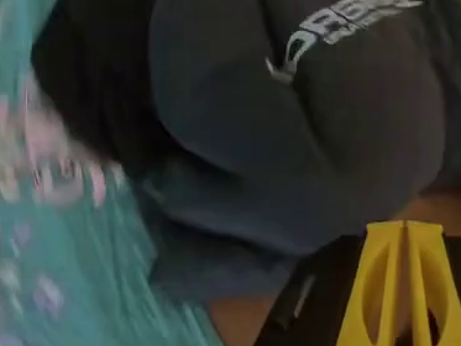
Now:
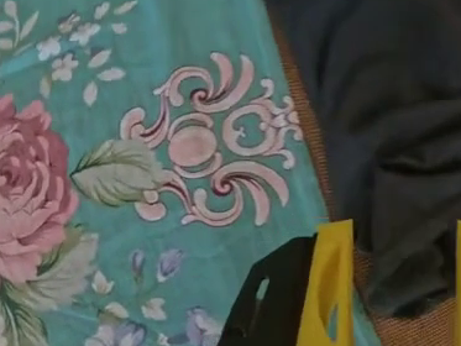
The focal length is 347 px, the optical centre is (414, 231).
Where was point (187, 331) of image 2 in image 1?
[35, 298]
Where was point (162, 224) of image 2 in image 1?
[18, 203]
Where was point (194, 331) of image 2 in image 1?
[41, 298]
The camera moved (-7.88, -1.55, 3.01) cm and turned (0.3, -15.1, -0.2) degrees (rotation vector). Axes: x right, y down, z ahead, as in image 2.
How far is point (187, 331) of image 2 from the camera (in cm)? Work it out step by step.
Match in image 1: (35, 298)
Lens distortion: too large to triangulate
Depth ≈ 19.3 cm
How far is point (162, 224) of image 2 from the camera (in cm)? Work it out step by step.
Match in image 1: (18, 203)
Lens distortion: too large to triangulate
Depth ≈ 19.0 cm
